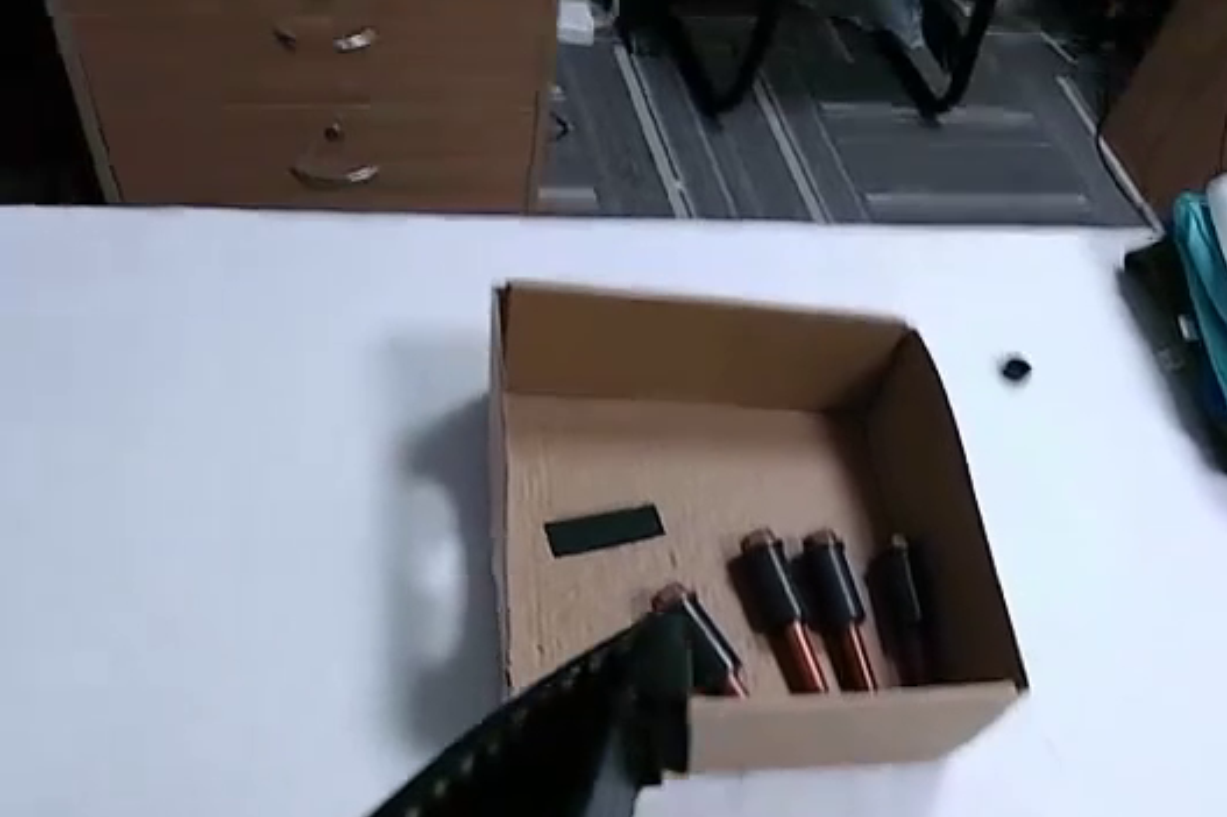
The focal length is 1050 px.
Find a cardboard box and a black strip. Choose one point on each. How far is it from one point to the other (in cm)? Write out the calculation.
Cardboard box: pixel (699, 338), depth ≈ 48.7 cm
Black strip: pixel (606, 531), depth ≈ 46.6 cm
Gap across the image ≈ 9.8 cm
Depth gap = 48.7 − 46.6 = 2.1 cm
Distance = √(gap across the image² + depth gap²) = √(9.8² + 2.1²) = 10.0 cm
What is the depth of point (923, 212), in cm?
234.9
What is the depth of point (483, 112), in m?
1.582
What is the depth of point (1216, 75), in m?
2.483
